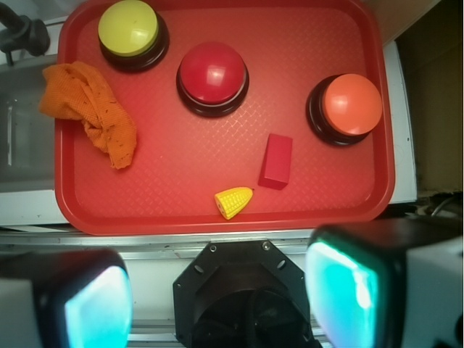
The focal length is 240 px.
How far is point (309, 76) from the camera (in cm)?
30.8
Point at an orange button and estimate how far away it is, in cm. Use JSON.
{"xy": [351, 99], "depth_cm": 27.0}
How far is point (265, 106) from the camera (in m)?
0.30
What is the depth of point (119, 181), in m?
0.29
